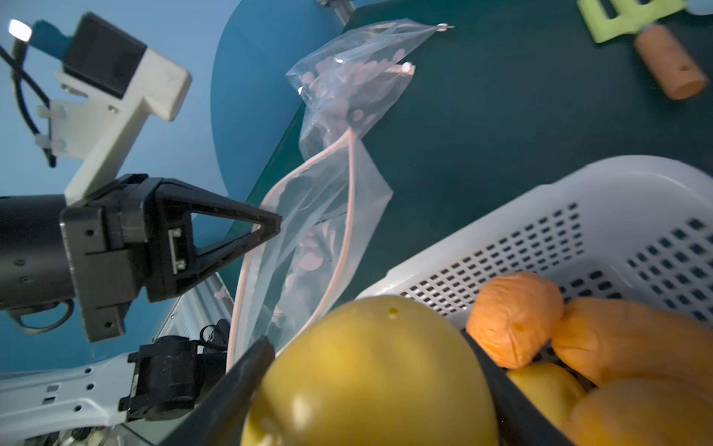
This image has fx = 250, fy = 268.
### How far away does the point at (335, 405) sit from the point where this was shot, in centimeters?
6.4 centimeters

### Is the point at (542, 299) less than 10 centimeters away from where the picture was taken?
No

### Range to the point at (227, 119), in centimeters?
57.3 centimeters

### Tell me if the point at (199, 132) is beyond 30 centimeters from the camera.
Yes

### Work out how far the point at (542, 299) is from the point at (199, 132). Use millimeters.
651 millimeters

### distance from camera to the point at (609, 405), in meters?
0.144 meters

